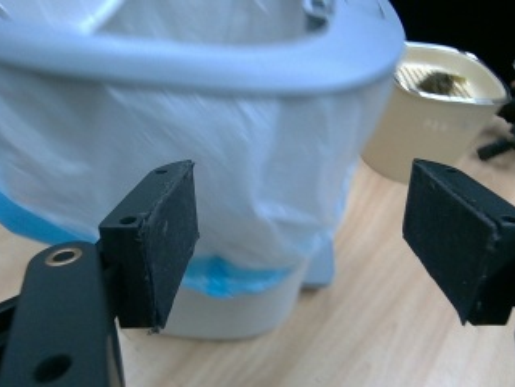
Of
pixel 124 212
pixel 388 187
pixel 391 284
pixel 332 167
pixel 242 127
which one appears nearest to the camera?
pixel 124 212

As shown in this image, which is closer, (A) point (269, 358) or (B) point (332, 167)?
(B) point (332, 167)

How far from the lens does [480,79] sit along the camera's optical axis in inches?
16.66

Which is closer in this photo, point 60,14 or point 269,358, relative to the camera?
point 60,14

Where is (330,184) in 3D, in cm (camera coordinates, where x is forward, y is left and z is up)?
(15.9, -3.4, 0.4)

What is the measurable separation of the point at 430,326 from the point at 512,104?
0.386 meters

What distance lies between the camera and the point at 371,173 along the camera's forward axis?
1.513 feet

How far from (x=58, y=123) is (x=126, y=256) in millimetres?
80

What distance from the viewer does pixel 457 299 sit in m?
0.081

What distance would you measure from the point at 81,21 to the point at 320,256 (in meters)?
0.256

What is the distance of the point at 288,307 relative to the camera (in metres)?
0.304

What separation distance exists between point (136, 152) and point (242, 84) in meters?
0.048

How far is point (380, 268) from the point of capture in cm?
35.8

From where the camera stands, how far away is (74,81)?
0.117m

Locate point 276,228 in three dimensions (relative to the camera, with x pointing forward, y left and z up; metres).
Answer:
(0.156, -0.008, -0.015)

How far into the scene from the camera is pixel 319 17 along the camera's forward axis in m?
0.167

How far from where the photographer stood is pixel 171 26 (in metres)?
0.274
